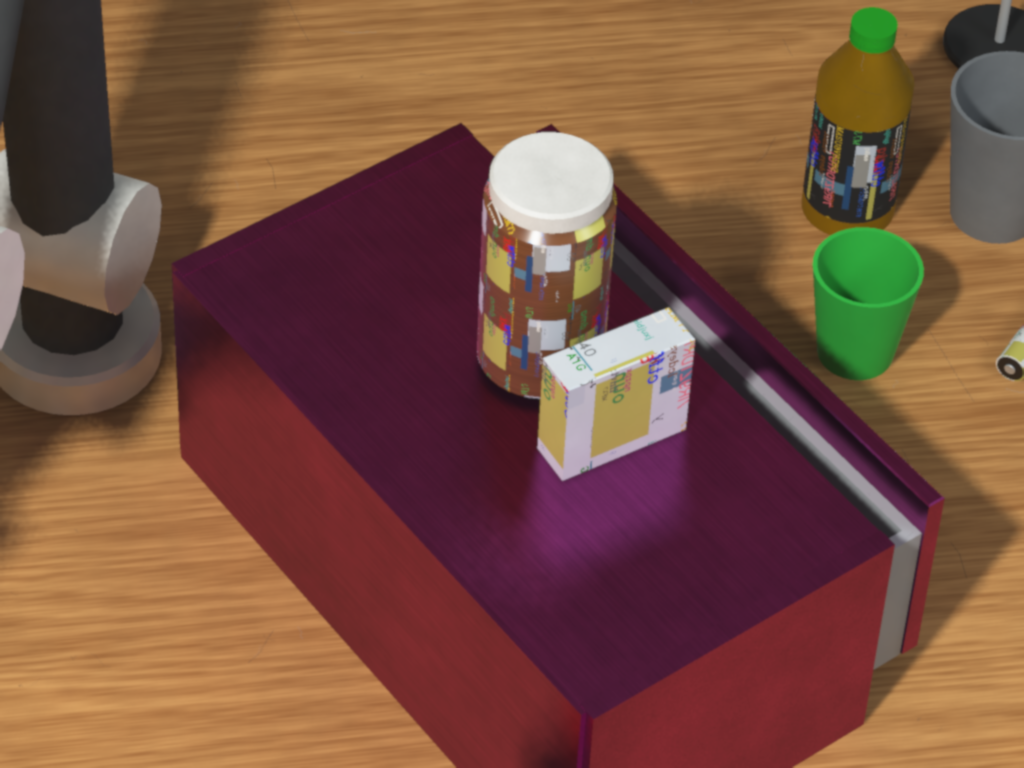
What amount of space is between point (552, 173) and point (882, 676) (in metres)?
0.396

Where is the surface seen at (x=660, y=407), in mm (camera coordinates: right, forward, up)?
(84, 2123, -13)

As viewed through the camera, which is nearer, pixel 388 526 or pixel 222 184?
pixel 388 526

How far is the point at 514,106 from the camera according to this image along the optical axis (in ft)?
8.435

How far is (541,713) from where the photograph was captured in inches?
80.89

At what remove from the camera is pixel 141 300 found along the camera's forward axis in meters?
2.387

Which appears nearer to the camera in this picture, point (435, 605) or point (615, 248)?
point (435, 605)

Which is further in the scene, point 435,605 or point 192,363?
point 192,363

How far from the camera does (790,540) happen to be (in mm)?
2099

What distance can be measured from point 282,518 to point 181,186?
0.346 metres

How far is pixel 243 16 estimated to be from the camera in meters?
2.623

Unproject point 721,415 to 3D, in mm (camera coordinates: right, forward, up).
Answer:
(121, 2161, -18)

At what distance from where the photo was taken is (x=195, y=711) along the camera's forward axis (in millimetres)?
2213

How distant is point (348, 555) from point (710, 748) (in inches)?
9.60

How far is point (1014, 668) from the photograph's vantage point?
225.6 centimetres

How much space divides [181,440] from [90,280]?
12.4 centimetres

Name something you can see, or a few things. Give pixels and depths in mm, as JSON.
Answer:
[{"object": "jar", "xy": [543, 255], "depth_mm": 2069}, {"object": "cup", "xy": [863, 299], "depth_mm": 2425}]

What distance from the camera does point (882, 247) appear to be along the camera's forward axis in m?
2.395
